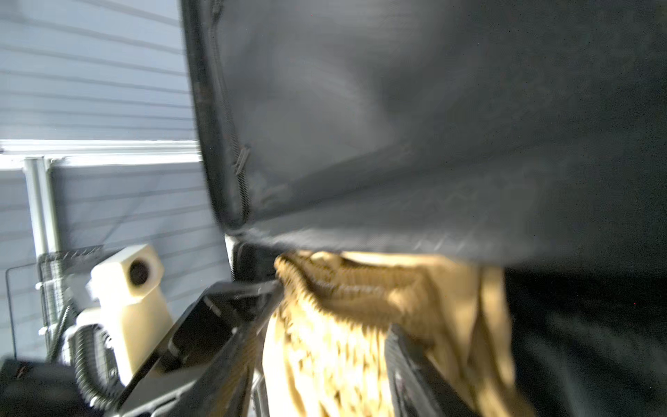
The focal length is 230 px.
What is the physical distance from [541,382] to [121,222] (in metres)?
0.811

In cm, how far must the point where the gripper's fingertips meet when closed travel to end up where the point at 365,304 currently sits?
3.2

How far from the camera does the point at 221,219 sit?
252mm

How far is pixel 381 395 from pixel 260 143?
0.613 feet

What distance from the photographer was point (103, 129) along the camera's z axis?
55.6cm

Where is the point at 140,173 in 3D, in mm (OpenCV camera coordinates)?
(-515, -78, 662)

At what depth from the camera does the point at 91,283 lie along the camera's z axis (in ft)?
0.523

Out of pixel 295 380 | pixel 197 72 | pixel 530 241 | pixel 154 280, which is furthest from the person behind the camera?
pixel 197 72

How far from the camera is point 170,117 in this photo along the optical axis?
1.913 ft

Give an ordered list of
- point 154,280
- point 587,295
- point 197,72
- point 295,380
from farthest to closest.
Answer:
1. point 197,72
2. point 154,280
3. point 295,380
4. point 587,295

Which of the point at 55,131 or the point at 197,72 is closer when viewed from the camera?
the point at 197,72

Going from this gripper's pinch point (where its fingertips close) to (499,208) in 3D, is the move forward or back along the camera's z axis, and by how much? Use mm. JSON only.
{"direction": "back", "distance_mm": 31}

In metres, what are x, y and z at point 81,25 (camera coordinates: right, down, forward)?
(-0.331, -0.230, 0.321)

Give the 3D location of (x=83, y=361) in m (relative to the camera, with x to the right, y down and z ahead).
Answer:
(-0.175, 0.109, 0.171)

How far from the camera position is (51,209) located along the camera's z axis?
21.42 inches

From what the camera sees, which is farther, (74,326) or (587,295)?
(74,326)

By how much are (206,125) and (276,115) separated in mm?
139

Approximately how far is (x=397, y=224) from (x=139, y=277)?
18.6 cm

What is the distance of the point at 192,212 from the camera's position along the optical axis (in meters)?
0.720

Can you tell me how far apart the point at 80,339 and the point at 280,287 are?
0.148 metres

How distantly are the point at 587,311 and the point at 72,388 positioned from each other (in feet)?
1.030

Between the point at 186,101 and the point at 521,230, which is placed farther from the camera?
the point at 186,101

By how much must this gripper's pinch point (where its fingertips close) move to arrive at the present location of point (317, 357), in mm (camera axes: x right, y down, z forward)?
(-1, 32, 40)

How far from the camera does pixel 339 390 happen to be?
0.119 m

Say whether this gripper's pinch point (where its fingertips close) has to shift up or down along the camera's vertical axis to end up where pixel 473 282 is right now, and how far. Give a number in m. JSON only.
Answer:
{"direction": "up", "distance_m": 0.025}

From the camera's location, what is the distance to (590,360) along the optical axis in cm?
7.5

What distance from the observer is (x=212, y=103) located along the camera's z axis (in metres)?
0.275
